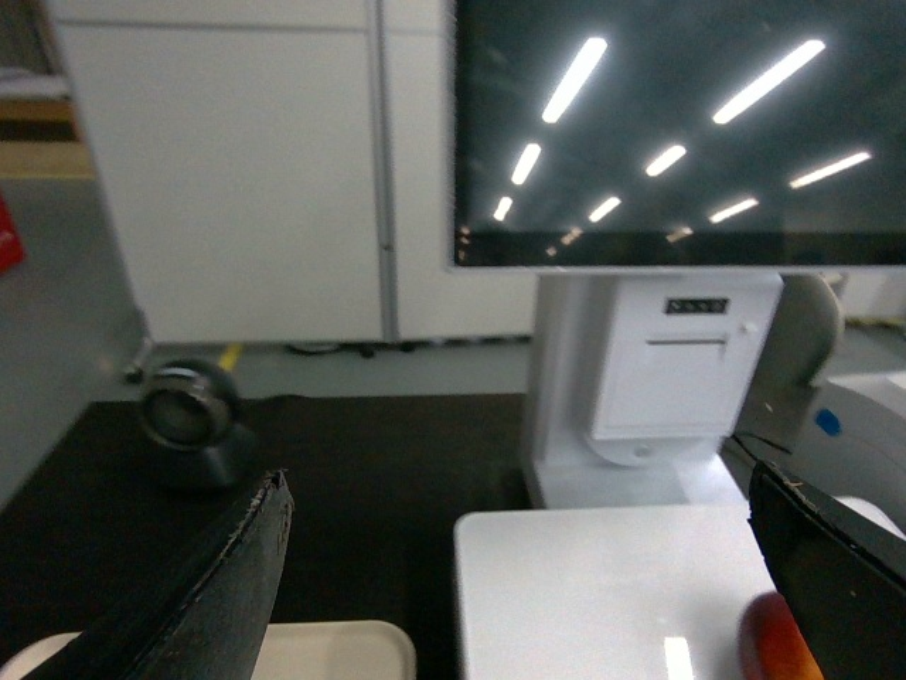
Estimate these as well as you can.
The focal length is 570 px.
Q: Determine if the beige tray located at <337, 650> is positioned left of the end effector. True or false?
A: True
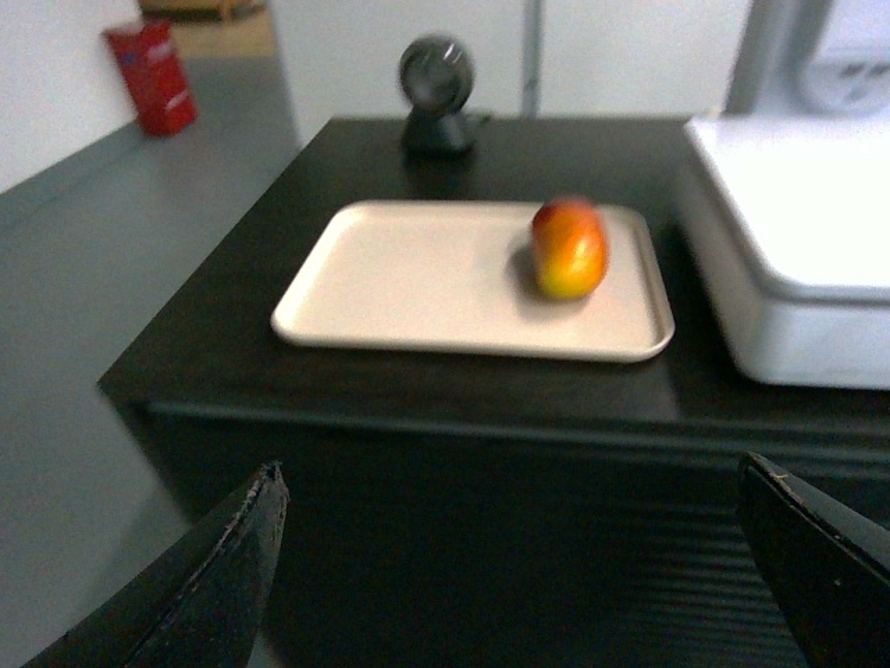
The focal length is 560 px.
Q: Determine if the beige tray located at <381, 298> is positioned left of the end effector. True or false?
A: True
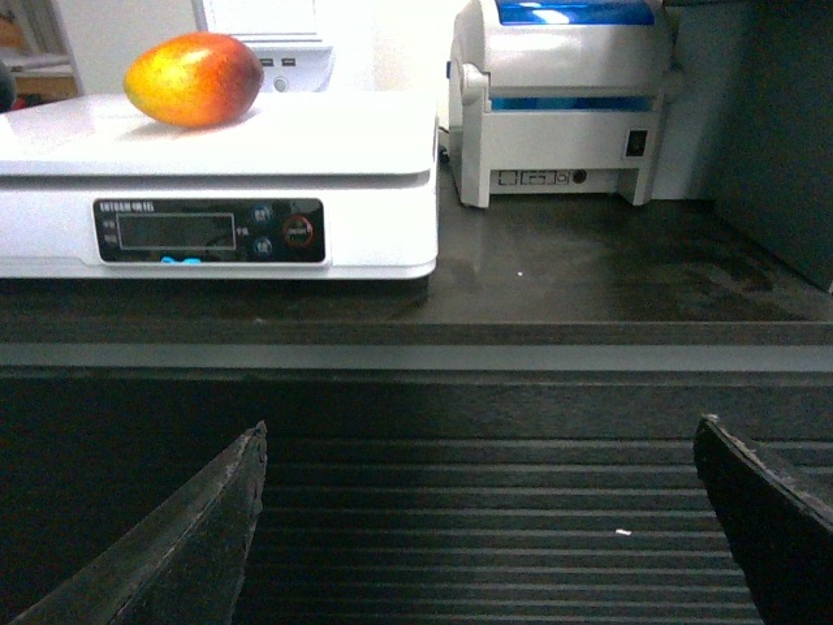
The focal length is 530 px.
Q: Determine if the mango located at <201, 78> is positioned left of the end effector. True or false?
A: True
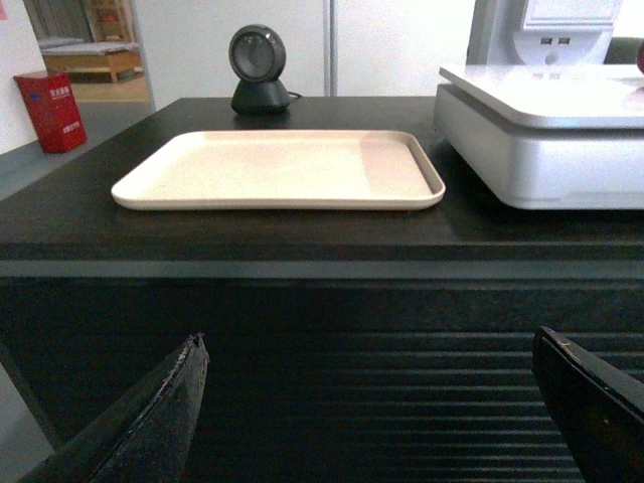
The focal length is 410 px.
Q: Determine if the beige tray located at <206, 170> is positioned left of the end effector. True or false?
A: True
